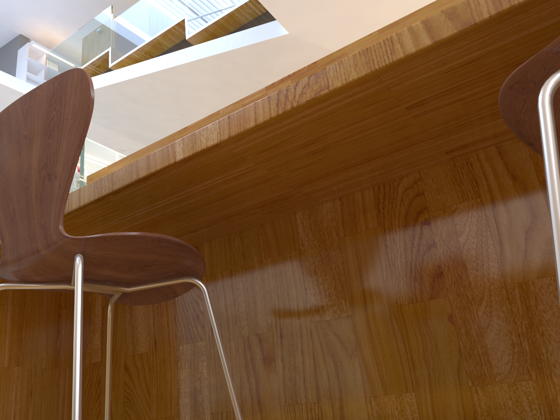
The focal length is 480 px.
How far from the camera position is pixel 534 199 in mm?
1002

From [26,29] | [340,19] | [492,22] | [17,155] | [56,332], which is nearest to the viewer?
[492,22]

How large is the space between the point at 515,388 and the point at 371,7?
4.46m

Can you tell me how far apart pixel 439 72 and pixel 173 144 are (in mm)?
523

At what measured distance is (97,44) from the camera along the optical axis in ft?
23.6

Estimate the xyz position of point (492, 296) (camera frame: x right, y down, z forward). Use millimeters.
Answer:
(440, 179, 1004)

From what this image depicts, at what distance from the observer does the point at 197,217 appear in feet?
4.20

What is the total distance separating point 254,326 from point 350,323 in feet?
0.95

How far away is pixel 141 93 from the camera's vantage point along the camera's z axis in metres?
6.94

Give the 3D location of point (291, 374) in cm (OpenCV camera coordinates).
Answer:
(3, 41, 122)

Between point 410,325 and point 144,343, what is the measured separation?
34.2 inches

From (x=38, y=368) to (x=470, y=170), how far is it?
140 cm

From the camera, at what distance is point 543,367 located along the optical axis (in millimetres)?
926

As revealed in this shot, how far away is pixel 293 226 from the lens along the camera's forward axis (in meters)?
1.32

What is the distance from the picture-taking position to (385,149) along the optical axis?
102cm

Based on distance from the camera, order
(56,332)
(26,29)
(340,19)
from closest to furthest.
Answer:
(56,332), (340,19), (26,29)

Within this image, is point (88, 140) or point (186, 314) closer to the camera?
point (186, 314)

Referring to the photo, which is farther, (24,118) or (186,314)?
(186,314)

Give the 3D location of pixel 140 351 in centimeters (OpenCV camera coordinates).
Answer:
(-44, 45, 154)

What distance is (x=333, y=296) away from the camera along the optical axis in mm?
1207

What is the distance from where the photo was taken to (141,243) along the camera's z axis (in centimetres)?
85

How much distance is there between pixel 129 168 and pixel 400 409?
0.79m

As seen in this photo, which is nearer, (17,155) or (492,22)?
(492,22)
